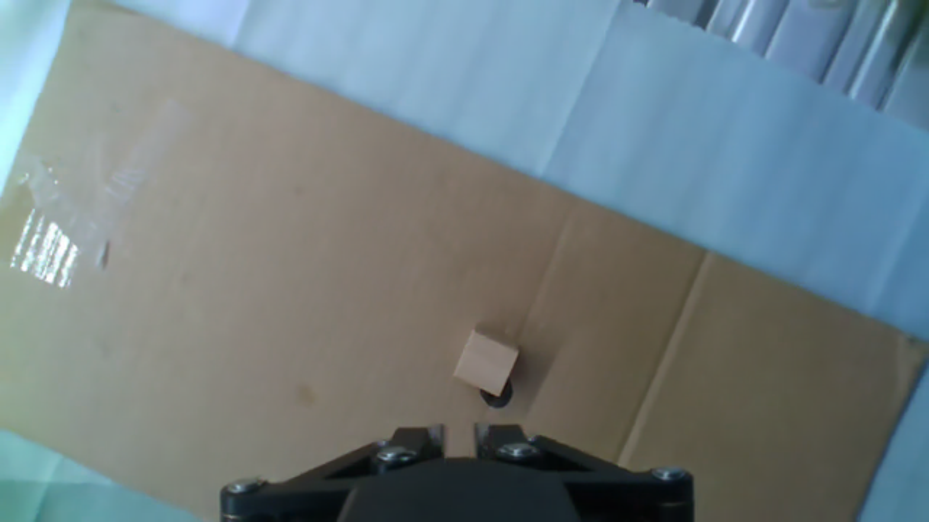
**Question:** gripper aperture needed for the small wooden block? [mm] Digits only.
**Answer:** 30

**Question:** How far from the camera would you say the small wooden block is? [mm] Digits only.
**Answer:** 386

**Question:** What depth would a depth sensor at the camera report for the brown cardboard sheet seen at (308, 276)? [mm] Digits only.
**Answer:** 419

